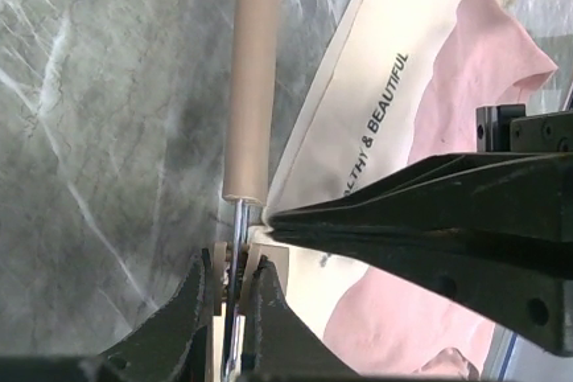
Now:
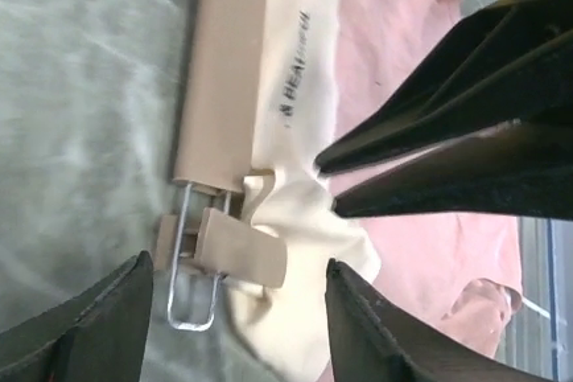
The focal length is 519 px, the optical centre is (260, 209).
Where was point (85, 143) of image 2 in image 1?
[183, 113]
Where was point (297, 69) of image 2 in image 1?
[383, 105]
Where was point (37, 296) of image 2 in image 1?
[98, 245]
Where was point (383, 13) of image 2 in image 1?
[466, 77]
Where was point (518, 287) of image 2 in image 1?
[479, 367]
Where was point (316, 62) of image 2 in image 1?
[401, 104]
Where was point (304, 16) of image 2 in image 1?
[400, 57]
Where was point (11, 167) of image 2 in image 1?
[114, 115]
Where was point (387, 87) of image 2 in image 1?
[444, 148]
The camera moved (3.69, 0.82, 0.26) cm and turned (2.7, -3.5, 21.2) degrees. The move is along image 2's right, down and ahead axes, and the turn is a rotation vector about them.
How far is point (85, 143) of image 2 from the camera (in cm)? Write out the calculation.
Match in image 1: (183, 113)
Lens distortion: small
With the camera's turn undone = (183, 113) rotated by (-2.7, 3.5, -21.2) degrees = (190, 166)
Disparity in x = 190 - 85 = 105 px
Pixels from centre = 190 - 260 = -70 px
Depth = (focal length × move right - pixels from centre × move ahead) / disparity = (519 × 3.69 - (-70) × 0.26) / 105 = (1915.11 - (-18.2)) / 105 = 1933.31 / 105 = 18.4 cm
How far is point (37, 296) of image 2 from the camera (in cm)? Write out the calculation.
Match in image 1: (98, 245)
Lens distortion: small
With the camera's turn undone = (98, 245) rotated by (-2.7, 3.5, -21.2) degrees = (159, 318)
Disparity in x = 159 - 37 = 122 px
Pixels from centre = 159 - 260 = -101 px
Depth = (focal length × move right - pixels from centre × move ahead) / disparity = (519 × 3.69 - (-101) × 0.26) / 122 = (1915.11 - (-26.26)) / 122 = 1941.37 / 122 = 15.9 cm
